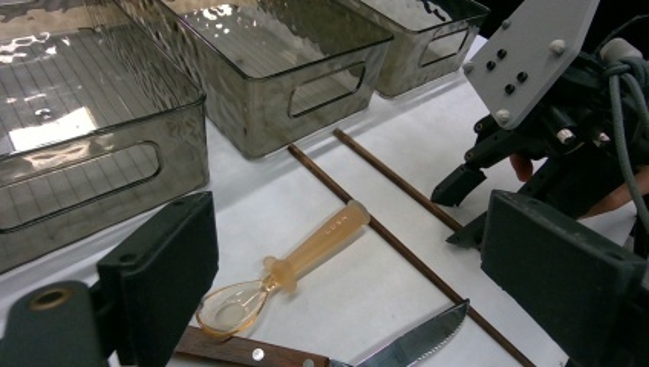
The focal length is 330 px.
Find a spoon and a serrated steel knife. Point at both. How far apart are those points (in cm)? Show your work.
Spoon: pixel (230, 308), depth: about 19.1 cm
Serrated steel knife: pixel (414, 347), depth: about 19.0 cm
Difference in the image plane: about 10.8 cm
Depth difference = 19.1 - 19.0 = 0.1 cm
Distance = sqrt(difference in the image plane^2 + depth difference^2) = sqrt(10.8^2 + 0.1^2) = 10.8 cm
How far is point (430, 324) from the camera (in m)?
0.200
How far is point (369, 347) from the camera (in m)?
0.191
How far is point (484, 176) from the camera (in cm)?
25.0
